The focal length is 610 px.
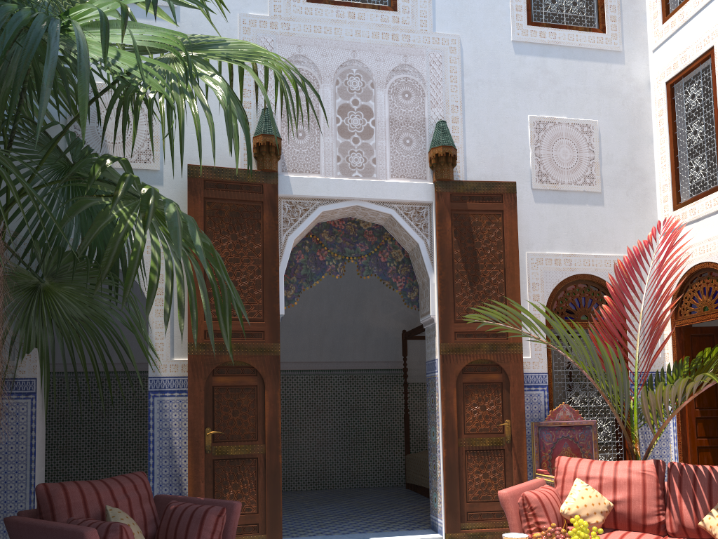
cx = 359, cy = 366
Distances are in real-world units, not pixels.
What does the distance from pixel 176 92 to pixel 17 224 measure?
5.94 feet

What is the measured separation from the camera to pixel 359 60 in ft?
14.0

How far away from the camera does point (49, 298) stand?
3.56 metres

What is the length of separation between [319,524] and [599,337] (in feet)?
8.09

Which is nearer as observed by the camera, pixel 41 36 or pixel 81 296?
pixel 41 36

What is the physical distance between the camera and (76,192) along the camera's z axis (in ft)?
11.4

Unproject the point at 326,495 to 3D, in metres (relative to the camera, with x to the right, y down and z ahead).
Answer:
(-0.34, 1.32, 6.33)

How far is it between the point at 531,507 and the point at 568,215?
2.46 meters

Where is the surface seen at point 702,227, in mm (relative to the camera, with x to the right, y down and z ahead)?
(2346, -953, 4198)

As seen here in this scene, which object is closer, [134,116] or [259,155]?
[134,116]

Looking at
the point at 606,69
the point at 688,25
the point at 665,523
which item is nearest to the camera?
the point at 665,523

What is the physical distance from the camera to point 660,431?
10.6ft

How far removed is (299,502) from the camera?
5.89 m

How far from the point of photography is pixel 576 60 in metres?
4.60

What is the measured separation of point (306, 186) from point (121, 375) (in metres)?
3.43

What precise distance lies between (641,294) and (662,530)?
214 centimetres

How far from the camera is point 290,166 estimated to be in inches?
162

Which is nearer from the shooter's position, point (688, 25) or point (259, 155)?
point (259, 155)

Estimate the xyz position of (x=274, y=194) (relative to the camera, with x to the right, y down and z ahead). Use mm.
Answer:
(-552, -1122, 4013)

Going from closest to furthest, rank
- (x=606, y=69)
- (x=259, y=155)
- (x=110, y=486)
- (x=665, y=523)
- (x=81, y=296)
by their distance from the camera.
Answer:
(x=110, y=486) < (x=665, y=523) < (x=81, y=296) < (x=259, y=155) < (x=606, y=69)

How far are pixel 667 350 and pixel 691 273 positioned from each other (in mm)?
587

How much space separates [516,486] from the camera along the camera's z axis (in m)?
3.19

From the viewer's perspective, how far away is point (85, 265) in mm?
3331
